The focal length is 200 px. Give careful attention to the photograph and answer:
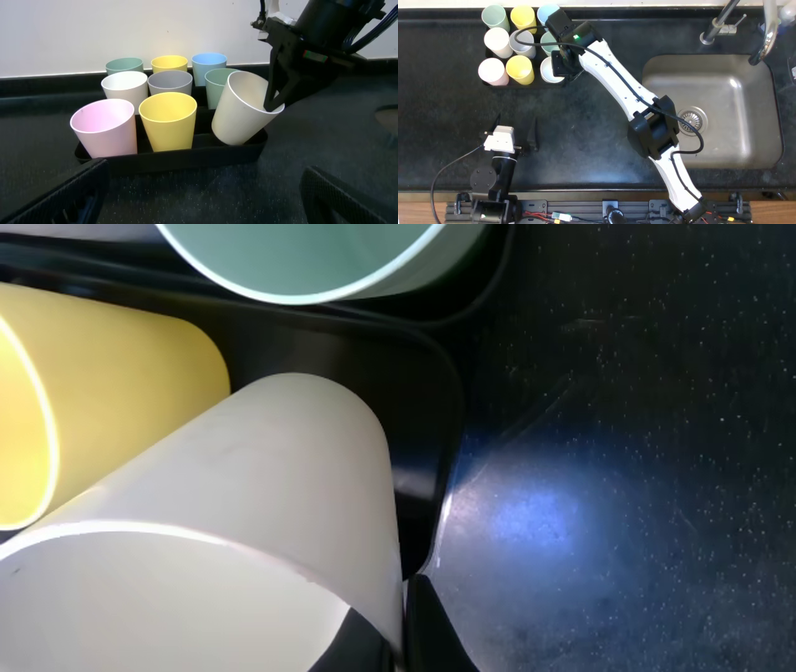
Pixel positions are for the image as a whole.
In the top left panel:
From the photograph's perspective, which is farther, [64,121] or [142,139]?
[64,121]

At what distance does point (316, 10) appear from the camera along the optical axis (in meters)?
0.181

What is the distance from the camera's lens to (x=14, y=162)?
0.996 ft

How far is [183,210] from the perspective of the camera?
9.24 inches

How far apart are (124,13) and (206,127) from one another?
289 mm

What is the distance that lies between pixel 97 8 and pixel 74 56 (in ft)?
0.393

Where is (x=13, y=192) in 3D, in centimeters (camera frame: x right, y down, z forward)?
(-23.6, 10.3, 26.1)

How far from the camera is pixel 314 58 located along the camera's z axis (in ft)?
0.584

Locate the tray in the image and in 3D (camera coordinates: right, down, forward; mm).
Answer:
(186,160), at (-11, 64, 269)

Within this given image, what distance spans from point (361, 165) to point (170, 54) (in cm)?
40.2

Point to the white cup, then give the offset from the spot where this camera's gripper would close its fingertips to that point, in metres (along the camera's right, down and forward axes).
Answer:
[239, 115], offset (0.053, -0.032, 0.144)

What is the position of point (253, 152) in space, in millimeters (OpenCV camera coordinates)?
(81, 54, 274)

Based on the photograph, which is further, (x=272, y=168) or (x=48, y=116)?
(x=48, y=116)

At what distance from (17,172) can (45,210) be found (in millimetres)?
311

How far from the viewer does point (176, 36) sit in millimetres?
444

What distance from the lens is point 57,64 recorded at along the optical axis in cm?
45.7

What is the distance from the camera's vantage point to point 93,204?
0.307 feet

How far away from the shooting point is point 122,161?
0.253m

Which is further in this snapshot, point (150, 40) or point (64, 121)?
point (150, 40)
